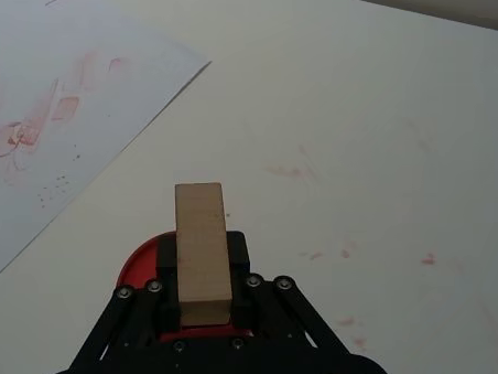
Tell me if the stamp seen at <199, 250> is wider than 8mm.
Yes
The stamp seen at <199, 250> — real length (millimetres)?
The overall length of the stamp seen at <199, 250> works out to 50mm.
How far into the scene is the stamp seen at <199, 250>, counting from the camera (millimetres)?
Along the camera's viewing axis, the stamp seen at <199, 250> is 152mm out.
